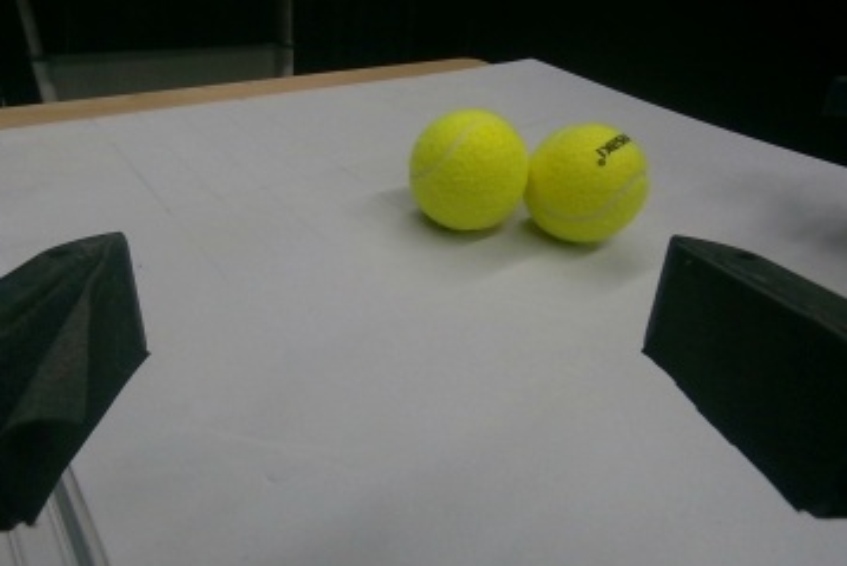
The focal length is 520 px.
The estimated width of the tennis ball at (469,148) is 6.2 centimetres.
